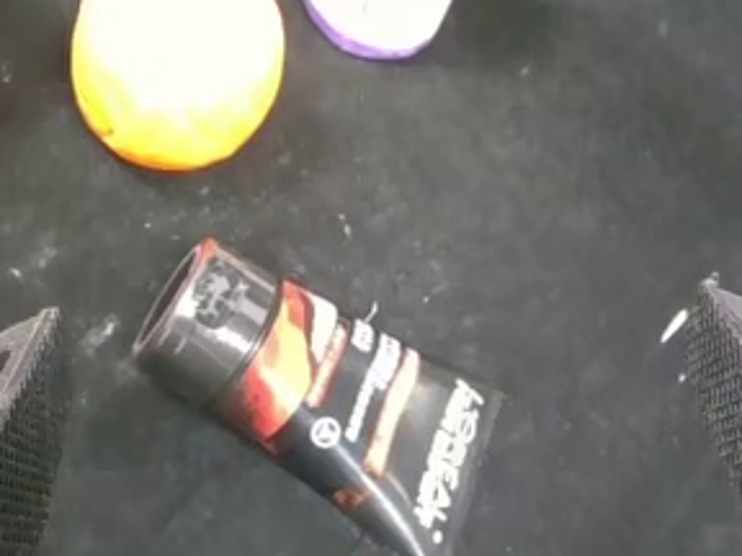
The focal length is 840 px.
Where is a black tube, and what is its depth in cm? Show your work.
Location: (364, 418)
Endpoints: (283, 465), (376, 329)
Apparent size = sqrt((376 - 283)**2 + (465 - 329)**2) = 165 px
True size ~ 5.5 cm
Depth = focal length * true size / apparent size = 840 * 5.5 / 165 = 28.0 cm
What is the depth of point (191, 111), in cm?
27.3
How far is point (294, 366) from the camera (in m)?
0.257
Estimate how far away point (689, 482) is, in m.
0.328
